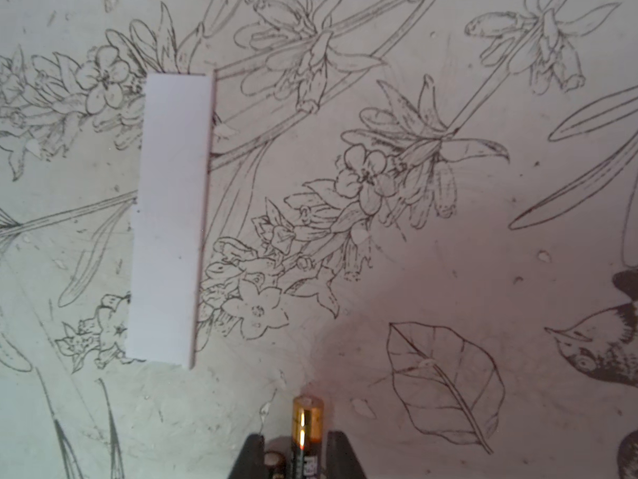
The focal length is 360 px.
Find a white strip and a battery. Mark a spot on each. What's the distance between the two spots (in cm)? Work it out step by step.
White strip: at (167, 220), depth ~ 12.6 cm
Battery: at (308, 407), depth ~ 11.7 cm
Gap across the image ~ 7.6 cm
Depth gap = 12.6 - 11.7 = 0.9 cm
Distance = sqrt(gap across the image**2 + depth gap**2) = sqrt(7.6**2 + 0.9**2) = 7.7 cm
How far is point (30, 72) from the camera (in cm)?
13.5
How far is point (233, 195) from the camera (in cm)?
12.7
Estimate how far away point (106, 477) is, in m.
0.13
